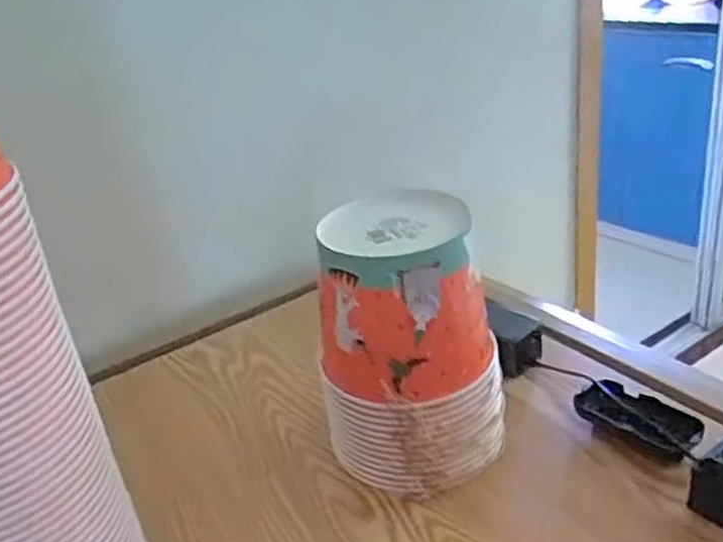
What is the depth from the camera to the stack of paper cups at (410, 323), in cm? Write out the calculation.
Opposite edges: (381, 192), (425, 497)
Actual size across the line of sight ≈ 27.1 cm
Apparent size = sqrt((425 - 381)^2 + (497 - 192)^2) = 308 px
Focal length ≈ 720 px
Distance from the camera = focal length * actual size / apparent size = 720 * 27.1 / 308 = 63.4 cm
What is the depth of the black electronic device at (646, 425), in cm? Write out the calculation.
Opposite edges: (580, 391), (695, 447)
Actual size across the line of sight ≈ 11.4 cm
Apparent size = sqrt((695 - 580)^2 + (447 - 391)^2) = 128 px
Distance from the camera = focal length * actual size / apparent size = 720 * 11.4 / 128 = 64.1 cm
